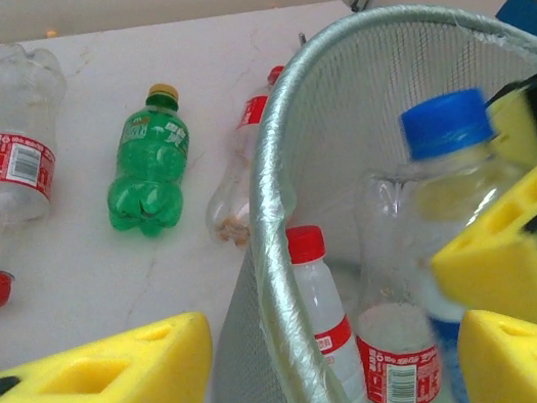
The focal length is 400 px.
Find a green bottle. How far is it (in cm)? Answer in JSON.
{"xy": [148, 158], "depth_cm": 34.9}
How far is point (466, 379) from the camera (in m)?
0.089
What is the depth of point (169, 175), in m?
0.355
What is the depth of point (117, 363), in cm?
7.1
